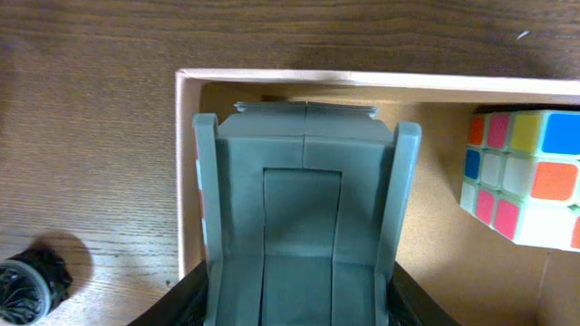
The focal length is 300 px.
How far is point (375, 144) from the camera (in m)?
0.072
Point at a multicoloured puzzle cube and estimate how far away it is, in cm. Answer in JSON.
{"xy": [520, 190], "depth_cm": 12.1}
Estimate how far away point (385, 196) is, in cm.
7.6
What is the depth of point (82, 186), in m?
0.211
